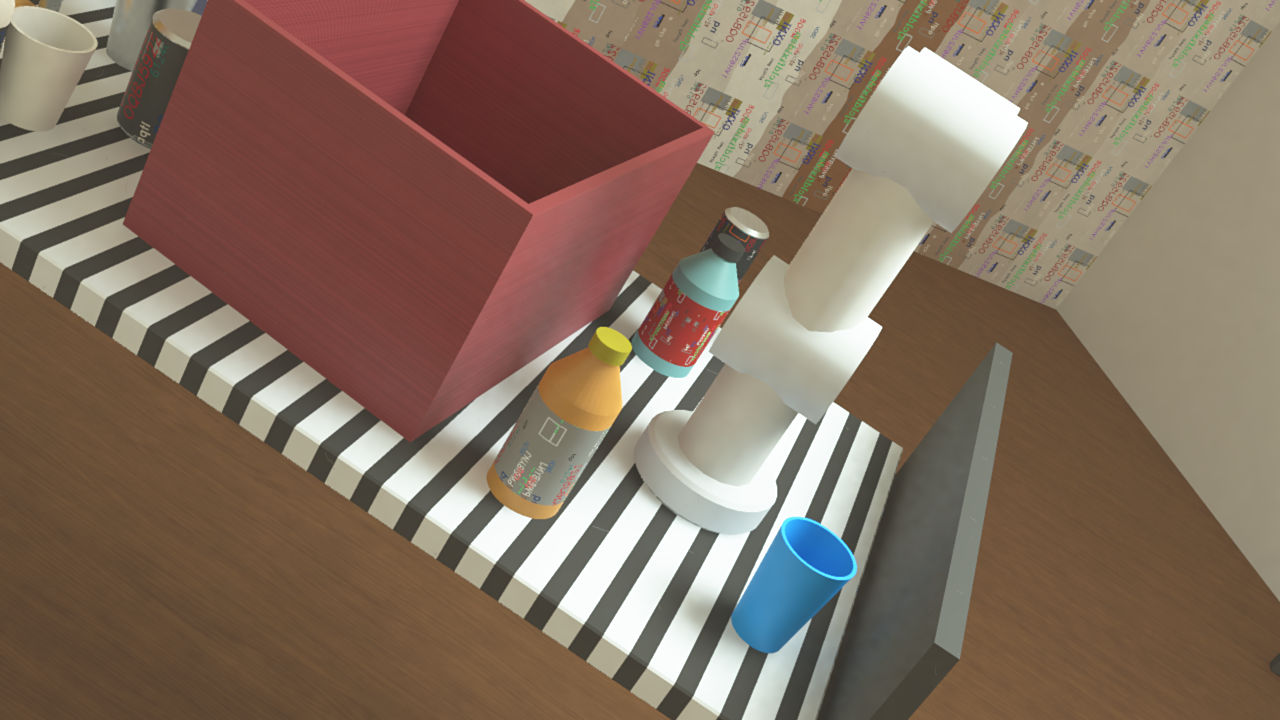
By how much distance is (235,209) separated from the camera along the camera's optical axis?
3.592 ft

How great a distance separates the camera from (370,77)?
52.71 inches

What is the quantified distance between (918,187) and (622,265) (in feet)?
1.267

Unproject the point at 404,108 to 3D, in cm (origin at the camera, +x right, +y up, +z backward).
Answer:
(-24.3, 25.9, -145.1)

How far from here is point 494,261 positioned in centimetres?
102.2

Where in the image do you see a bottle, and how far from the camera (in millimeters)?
(560, 428), 1054 millimeters

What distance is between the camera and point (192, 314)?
3.579 ft

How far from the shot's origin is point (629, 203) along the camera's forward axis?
1.232 m

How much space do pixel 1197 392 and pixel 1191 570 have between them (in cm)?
81.2

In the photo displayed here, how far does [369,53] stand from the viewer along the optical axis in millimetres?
1306

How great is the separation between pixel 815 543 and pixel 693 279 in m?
0.336

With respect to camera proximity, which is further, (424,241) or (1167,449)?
(1167,449)

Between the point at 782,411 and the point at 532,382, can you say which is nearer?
the point at 782,411

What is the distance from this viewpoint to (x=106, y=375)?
89.24 inches

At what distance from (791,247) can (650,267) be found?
77.1cm

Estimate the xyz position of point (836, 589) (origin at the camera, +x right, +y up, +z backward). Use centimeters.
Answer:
(15.0, -17.5, -107.2)

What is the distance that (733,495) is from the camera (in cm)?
120.5

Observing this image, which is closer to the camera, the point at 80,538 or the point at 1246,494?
the point at 80,538
